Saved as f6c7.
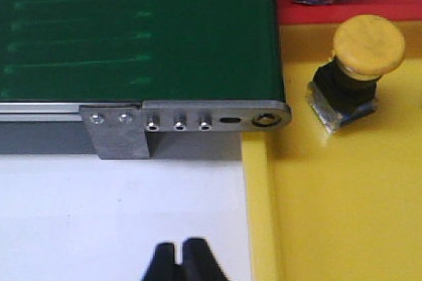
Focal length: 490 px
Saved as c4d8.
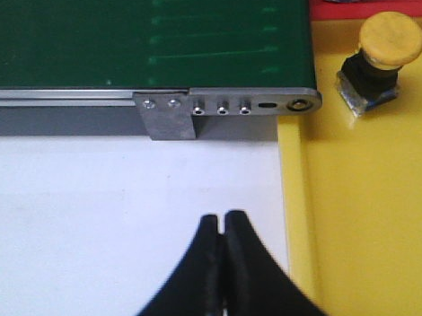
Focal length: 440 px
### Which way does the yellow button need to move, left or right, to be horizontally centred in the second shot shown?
left

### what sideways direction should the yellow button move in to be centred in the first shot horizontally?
left

